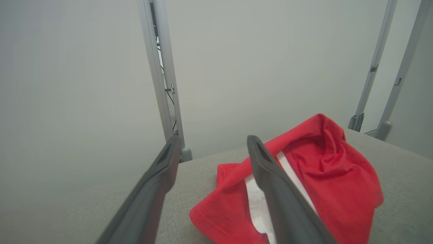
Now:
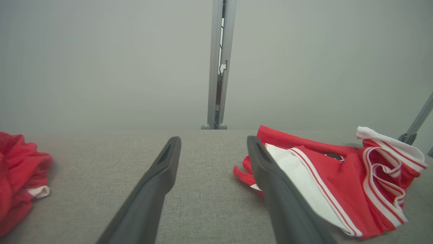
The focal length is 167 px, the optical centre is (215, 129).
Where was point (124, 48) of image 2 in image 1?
[47, 94]
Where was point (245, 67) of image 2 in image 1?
[194, 86]
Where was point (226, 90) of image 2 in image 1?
[180, 114]
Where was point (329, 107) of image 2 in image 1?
[286, 108]
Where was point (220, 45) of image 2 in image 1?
[161, 66]
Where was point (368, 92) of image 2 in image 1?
[316, 86]
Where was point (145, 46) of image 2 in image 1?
[73, 86]
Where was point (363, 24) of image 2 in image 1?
[297, 25]
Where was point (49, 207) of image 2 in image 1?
out of view
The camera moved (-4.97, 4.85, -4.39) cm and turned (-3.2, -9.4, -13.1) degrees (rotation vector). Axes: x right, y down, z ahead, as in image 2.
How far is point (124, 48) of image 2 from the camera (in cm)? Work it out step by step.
Same point in image 1: (47, 94)
Lens distortion: too large to triangulate
Estimated depth: about 53.8 cm
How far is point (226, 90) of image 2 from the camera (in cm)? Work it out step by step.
Same point in image 1: (180, 114)
Lens distortion: small
Without the rotation = (180, 114) rotated by (3.2, 9.4, 13.1) degrees = (213, 101)
Disparity in x = 213 - 226 = -13 px
Pixels from centre = 213 - 215 = -2 px
Depth = (focal length * move right - pixels from centre * move ahead) / disparity = (167 * (-4.97) - (-2) * (-4.39)) / (-13) = (-829.99 - 8.78) / (-13) = -838.77 / (-13) = 64.5 cm
